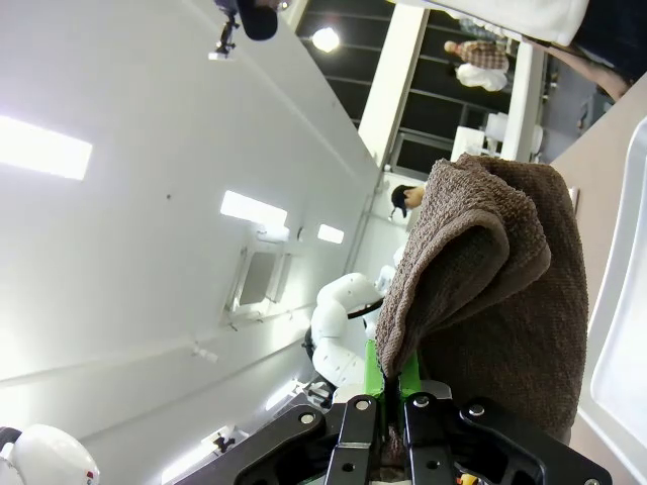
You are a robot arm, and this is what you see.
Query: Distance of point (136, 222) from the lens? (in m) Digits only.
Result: 1.92
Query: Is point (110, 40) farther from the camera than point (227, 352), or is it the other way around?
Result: point (227, 352)
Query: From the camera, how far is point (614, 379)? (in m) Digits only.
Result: 0.29
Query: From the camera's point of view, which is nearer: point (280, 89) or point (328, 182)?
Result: point (280, 89)
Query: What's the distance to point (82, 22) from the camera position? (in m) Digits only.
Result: 1.17
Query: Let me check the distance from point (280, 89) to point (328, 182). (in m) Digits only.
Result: 1.63
